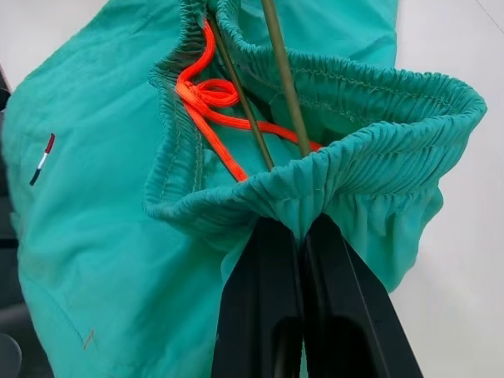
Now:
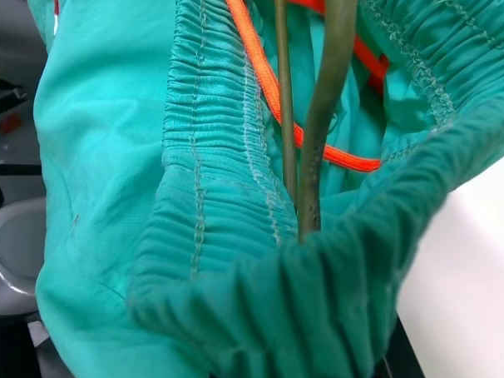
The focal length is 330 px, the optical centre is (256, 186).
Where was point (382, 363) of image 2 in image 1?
on the gripper
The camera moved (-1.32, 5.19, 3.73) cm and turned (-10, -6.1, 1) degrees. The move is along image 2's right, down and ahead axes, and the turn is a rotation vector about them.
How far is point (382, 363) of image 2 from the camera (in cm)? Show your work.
Same point in image 1: it moves with the camera, so can't triangulate
Depth ~ 6.3 cm
